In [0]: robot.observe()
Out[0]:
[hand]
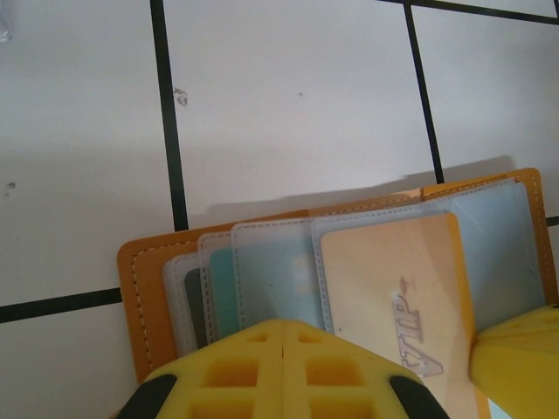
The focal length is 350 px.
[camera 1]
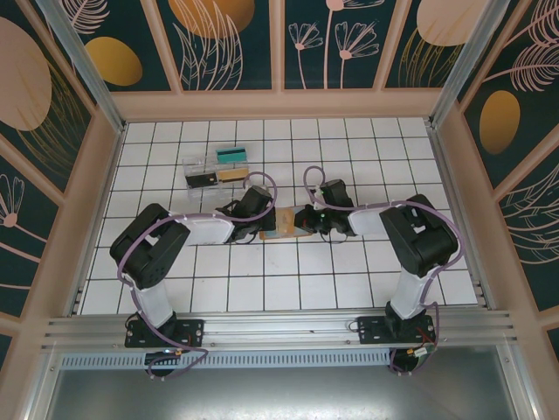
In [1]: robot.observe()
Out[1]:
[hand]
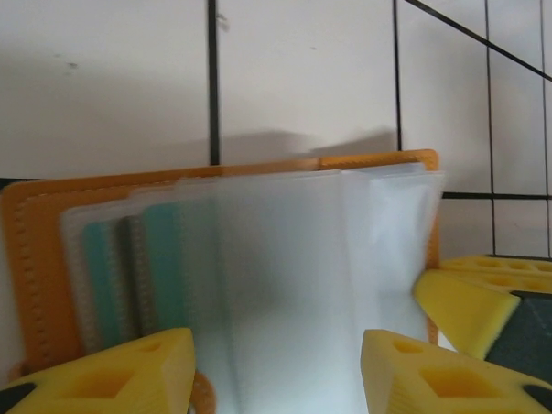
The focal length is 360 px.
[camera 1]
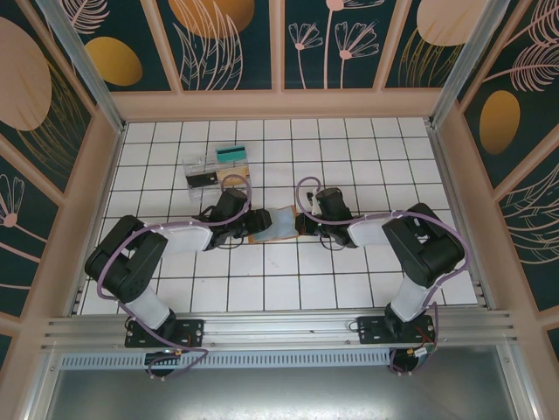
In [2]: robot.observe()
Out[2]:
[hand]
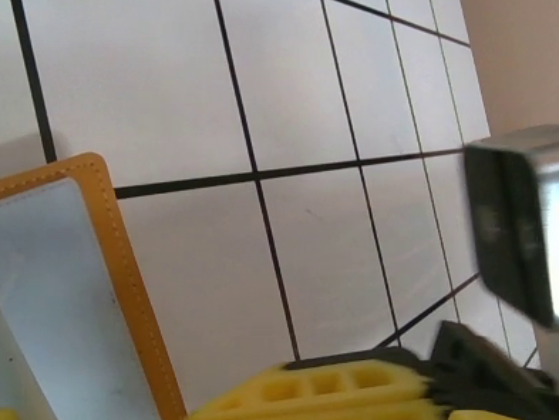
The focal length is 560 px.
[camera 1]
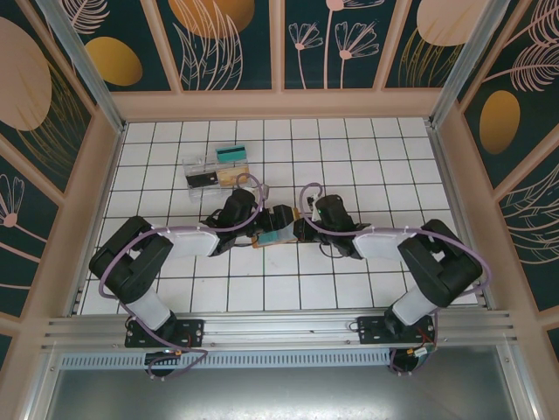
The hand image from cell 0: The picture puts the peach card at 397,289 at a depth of 4.1 inches.
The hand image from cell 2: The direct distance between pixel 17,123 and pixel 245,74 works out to 4.7 inches.
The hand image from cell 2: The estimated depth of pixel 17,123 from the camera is 6.2 inches.
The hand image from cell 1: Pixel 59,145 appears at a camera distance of 3.6 inches.
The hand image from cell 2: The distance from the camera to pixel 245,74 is 9.9 inches.
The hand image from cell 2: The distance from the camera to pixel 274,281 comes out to 9.5 inches.
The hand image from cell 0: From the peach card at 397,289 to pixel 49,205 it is 4.0 inches.
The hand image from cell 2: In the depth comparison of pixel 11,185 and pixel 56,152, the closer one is pixel 11,185.
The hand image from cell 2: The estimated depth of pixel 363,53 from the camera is 14.2 inches.
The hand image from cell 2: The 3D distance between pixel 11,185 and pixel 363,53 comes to 10.6 inches.
